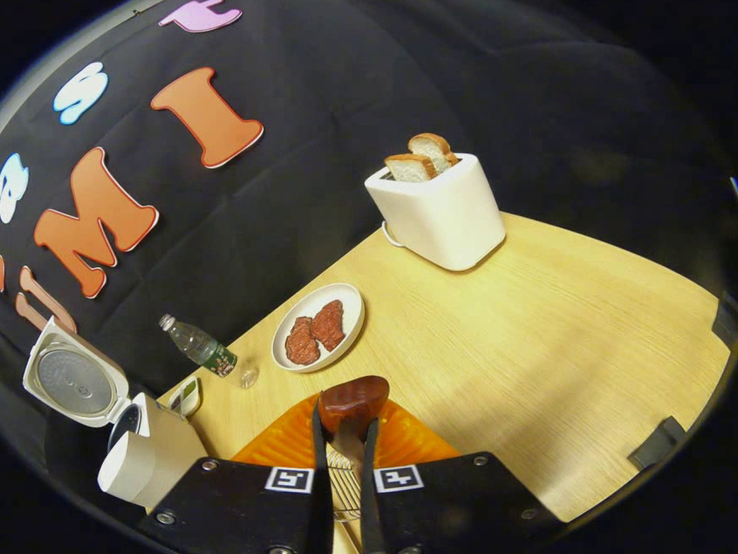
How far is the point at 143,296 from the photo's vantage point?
53.3 cm

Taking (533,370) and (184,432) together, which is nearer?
(533,370)

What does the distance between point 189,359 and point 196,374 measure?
0.064 m

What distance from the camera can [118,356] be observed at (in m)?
0.554

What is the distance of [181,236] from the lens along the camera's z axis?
0.529 m

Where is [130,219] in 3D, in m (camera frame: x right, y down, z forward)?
(-0.558, -0.155, 0.448)

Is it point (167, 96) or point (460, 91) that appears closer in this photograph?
point (167, 96)

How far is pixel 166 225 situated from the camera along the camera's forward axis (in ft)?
1.643

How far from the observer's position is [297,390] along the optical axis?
406 mm

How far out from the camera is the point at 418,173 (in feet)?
1.097

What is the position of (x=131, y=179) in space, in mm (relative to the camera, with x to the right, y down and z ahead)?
(-543, -262, 412)

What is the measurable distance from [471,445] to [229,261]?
25.20 inches

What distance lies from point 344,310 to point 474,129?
619 millimetres

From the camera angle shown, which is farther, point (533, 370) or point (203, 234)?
point (203, 234)

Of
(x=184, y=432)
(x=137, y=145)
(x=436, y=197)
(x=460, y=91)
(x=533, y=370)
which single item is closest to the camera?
(x=533, y=370)

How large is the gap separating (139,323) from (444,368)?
0.769 m

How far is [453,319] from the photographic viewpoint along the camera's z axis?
357 mm

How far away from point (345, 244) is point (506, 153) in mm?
517

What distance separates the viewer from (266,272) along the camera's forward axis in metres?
0.654

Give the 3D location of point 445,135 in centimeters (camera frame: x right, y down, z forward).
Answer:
(22.5, -44.0, 64.5)

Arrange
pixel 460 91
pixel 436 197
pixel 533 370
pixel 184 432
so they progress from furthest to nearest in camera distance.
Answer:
pixel 460 91 → pixel 184 432 → pixel 436 197 → pixel 533 370

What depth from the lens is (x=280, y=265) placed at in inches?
25.96

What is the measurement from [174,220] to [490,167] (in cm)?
83.7
